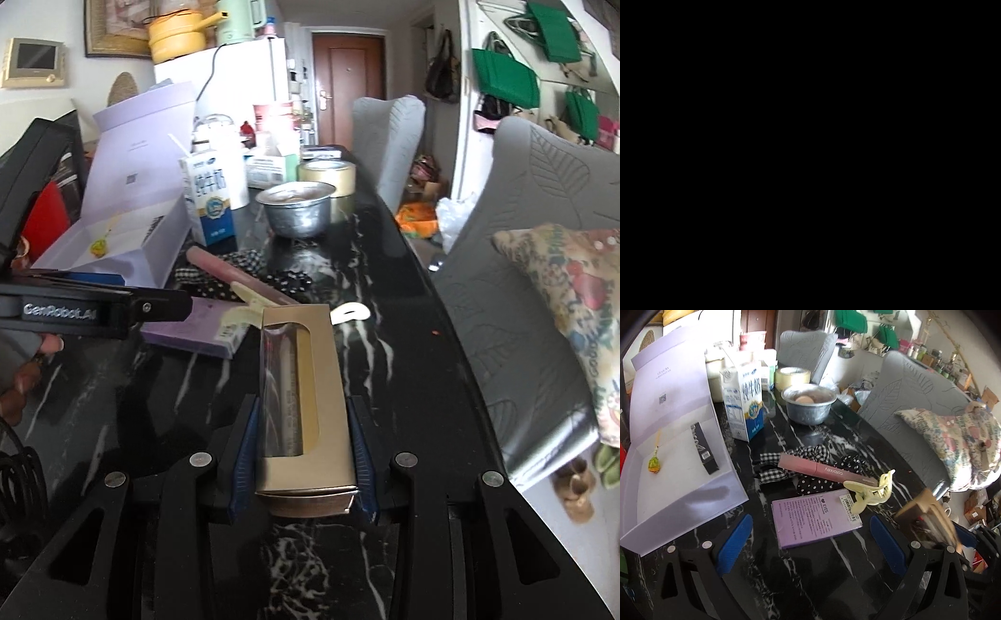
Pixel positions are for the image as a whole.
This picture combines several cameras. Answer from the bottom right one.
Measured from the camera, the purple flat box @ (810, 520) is 14 cm away.
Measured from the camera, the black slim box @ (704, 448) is 16 cm away.
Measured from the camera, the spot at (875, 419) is 43 cm away.
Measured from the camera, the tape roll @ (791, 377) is 33 cm away.
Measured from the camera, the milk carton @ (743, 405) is 17 cm away.
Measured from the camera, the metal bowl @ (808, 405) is 21 cm away.
